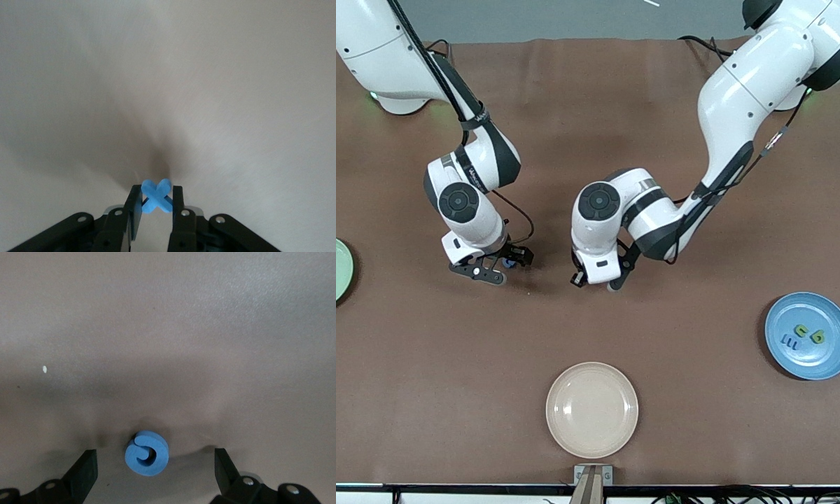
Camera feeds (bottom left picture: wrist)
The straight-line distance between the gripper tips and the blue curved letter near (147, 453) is 19 millimetres.
